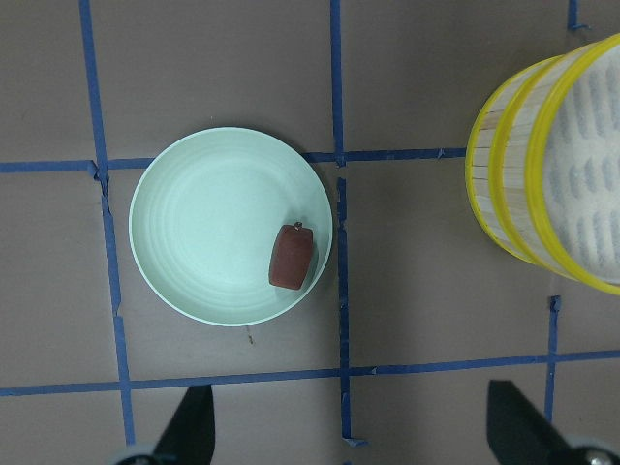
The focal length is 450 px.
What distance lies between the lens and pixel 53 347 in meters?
0.48

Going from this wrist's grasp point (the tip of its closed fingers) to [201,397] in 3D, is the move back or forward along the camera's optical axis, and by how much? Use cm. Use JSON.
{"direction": "back", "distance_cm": 2.4}

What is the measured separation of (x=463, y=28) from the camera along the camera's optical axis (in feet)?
1.50

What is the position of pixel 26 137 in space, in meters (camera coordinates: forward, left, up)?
(0.445, 0.284, 0.097)

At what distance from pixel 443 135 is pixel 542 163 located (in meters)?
0.13

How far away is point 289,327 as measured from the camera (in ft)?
1.63

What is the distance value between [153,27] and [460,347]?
1.536 feet

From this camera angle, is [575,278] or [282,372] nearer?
[575,278]

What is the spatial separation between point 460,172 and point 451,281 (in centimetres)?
11.9

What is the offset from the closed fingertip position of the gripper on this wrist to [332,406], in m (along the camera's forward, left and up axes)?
(0.354, -0.011, -0.139)

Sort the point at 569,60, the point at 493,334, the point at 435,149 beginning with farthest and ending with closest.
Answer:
the point at 493,334 → the point at 435,149 → the point at 569,60

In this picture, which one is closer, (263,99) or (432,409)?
(263,99)

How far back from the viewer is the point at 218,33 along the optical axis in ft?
1.45

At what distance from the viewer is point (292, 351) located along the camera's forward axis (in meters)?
0.50

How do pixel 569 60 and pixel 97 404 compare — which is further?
pixel 97 404

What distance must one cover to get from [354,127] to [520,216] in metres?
0.18

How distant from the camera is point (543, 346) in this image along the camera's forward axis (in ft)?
1.70

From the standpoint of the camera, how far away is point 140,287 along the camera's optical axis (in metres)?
0.48

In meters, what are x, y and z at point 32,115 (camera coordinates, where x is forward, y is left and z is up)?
(0.442, 0.277, 0.117)

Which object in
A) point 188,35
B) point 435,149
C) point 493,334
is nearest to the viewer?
point 188,35

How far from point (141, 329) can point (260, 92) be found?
0.921 ft

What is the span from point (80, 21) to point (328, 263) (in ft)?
1.12

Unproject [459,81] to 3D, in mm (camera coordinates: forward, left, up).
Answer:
(464, -152, 158)

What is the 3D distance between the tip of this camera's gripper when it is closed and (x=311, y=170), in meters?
0.31

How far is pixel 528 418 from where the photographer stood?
12.2 cm

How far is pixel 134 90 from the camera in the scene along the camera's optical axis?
445mm

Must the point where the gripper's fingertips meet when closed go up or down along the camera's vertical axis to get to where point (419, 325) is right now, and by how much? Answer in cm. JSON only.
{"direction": "down", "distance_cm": 4.4}
